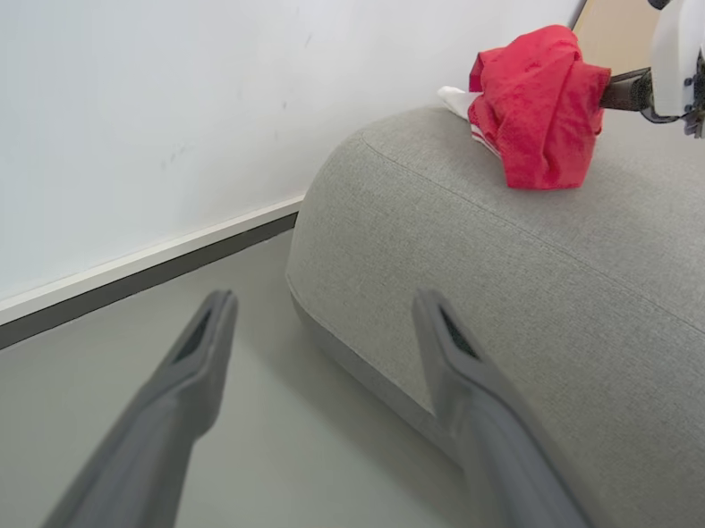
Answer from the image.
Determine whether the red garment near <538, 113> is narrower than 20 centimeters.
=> yes
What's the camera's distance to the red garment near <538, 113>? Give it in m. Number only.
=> 0.361
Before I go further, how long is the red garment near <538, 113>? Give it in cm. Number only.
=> 15.3
